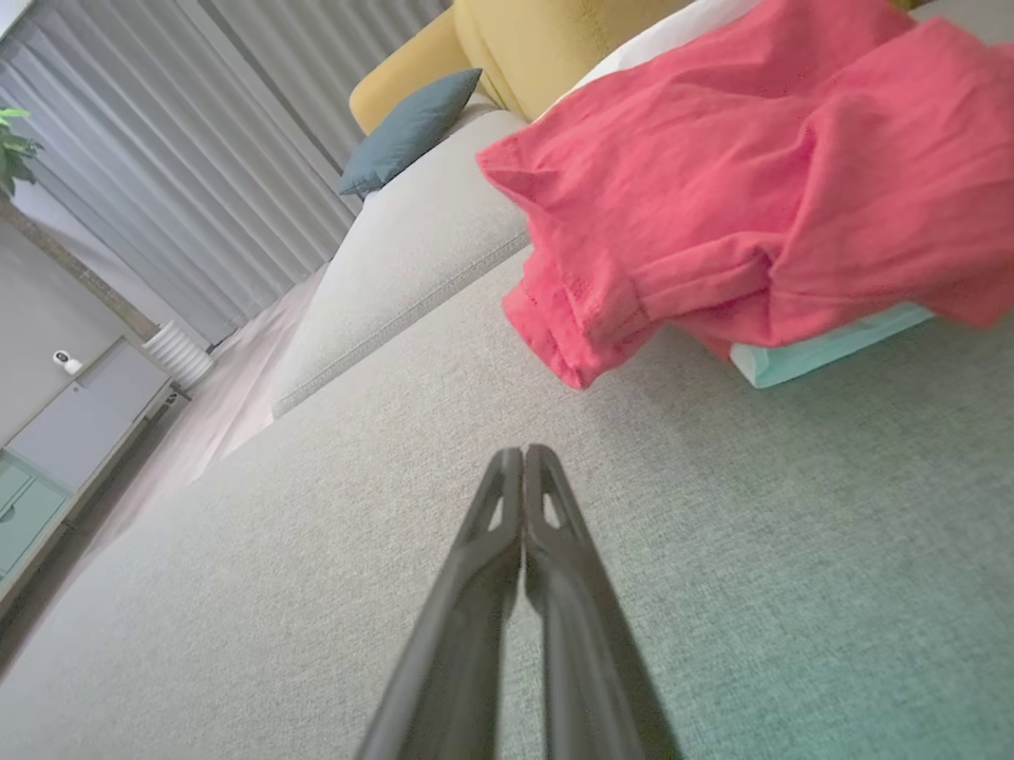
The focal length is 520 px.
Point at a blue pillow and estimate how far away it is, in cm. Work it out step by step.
Pixel: (412, 130)
Edge pixels: (348, 193), (472, 69)
Apparent span = √((472 − 348)² + (193 − 69)²) = 175 px
Physical span ≈ 57.0 cm
Distance = focal length × physical span ÷ apparent span = 520 × 57.0 ÷ 175 = 169.4 cm
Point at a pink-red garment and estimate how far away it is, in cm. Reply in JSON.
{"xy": [810, 175], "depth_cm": 13.7}
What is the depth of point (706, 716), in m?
0.14
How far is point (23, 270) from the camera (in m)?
2.80
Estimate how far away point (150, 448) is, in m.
2.75
